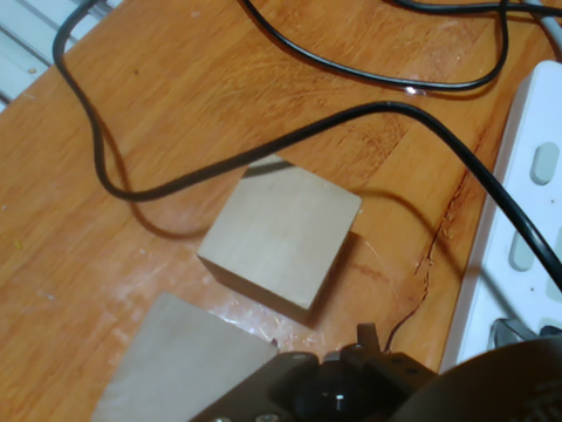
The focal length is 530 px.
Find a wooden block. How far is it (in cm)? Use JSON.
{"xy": [280, 230], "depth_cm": 20.6}
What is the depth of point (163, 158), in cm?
26.3
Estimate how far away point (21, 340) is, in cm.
23.1
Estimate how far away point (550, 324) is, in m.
0.226
